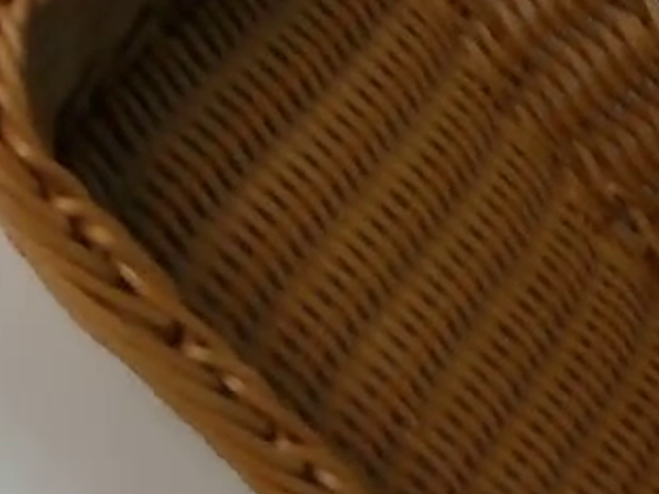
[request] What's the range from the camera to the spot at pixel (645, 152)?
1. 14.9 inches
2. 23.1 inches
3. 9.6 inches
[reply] 1.
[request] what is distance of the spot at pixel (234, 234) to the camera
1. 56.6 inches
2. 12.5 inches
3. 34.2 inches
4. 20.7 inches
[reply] 2.
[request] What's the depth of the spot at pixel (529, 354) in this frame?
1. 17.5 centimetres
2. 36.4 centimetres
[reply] 2.
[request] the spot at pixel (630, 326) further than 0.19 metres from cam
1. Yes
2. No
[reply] 1.
